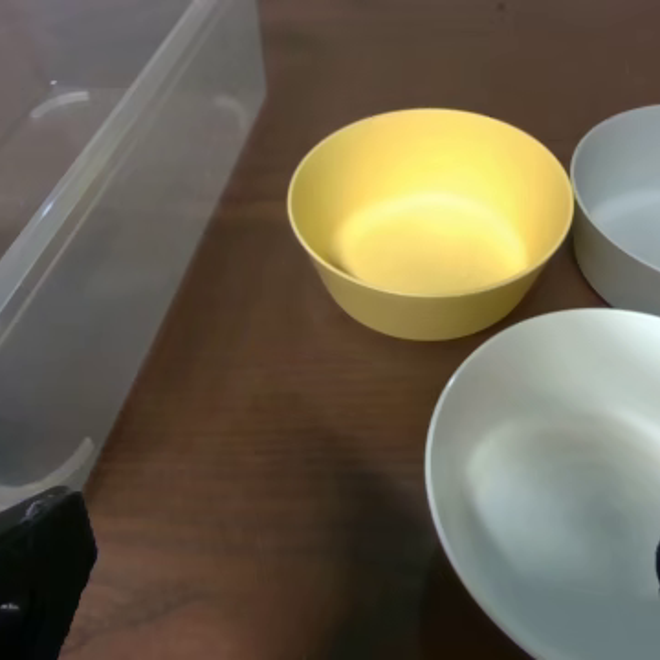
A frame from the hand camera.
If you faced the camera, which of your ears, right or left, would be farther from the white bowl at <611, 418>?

Right

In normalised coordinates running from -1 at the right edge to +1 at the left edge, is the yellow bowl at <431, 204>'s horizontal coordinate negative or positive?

Negative

